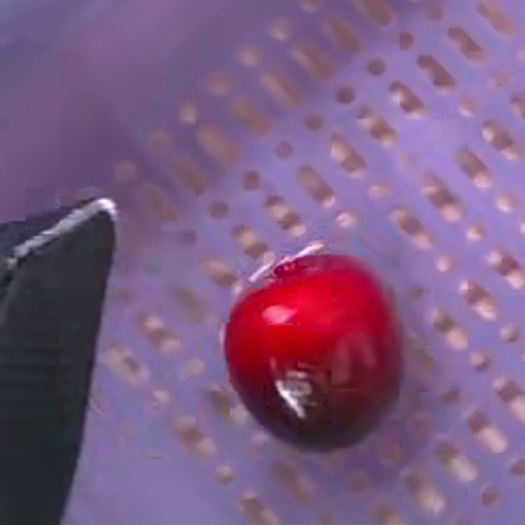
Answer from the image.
[INFO] the red cherry near <311, 339> width across (centimetres): 3.0
[INFO] depth of the red cherry near <311, 339> (centimetres): 13.4
